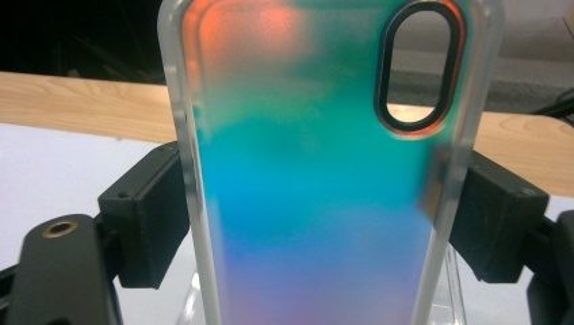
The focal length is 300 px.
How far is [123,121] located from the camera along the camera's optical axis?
1.067 feet

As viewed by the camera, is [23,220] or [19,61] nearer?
[23,220]

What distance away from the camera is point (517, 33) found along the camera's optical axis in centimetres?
144.4

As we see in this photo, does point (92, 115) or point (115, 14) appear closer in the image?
point (92, 115)

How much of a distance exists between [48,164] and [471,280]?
347 mm

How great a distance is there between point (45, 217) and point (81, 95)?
0.193 metres

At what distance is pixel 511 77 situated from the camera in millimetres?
1273

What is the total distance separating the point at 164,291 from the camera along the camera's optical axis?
0.612 feet

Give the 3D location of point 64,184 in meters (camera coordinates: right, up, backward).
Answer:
(-0.190, -0.019, -0.249)

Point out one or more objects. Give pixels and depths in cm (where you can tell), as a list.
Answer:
- tray (454, 290): 17.1 cm
- phone case (318, 176)

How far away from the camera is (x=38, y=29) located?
113.7 centimetres

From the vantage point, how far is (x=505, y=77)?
127.7 cm

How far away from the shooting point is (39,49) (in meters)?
1.193

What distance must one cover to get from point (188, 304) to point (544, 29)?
6.478 feet

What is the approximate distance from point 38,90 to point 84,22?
1.013m

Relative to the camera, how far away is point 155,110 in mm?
331

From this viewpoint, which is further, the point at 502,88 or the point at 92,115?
the point at 502,88

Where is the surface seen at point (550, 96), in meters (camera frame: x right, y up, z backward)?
(1.072, 0.266, -1.188)
